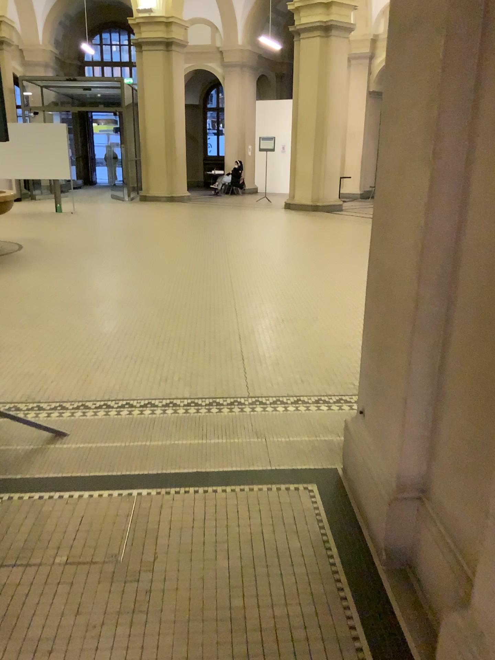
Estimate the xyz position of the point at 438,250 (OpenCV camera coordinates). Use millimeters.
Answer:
(578, -219, 1652)

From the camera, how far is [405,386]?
70.7 inches

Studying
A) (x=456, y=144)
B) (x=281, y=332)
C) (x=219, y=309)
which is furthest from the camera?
(x=219, y=309)

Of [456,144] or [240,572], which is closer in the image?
[456,144]

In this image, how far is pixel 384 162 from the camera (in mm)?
1965

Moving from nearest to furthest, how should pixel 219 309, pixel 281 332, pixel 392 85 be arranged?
pixel 392 85, pixel 281 332, pixel 219 309

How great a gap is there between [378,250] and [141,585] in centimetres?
143

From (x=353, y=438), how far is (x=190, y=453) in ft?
2.59

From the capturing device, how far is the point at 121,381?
3.44 m

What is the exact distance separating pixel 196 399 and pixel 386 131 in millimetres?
1892

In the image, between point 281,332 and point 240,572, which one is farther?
point 281,332

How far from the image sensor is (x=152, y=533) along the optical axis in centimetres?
207

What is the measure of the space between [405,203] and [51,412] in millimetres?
2215

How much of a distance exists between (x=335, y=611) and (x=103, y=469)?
1.22 meters

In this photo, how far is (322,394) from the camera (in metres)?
3.26

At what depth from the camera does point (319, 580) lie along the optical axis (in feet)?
6.08

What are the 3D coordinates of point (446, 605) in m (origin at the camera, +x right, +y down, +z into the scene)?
(0.59, 0.83, 1.61)

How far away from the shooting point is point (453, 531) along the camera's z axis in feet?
5.29

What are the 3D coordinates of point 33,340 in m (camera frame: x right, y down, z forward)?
(-1.60, 0.13, 4.11)

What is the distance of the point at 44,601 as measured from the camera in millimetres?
1753

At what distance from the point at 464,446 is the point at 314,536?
30.0 inches

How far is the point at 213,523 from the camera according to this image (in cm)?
213

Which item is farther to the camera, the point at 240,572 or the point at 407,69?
the point at 240,572
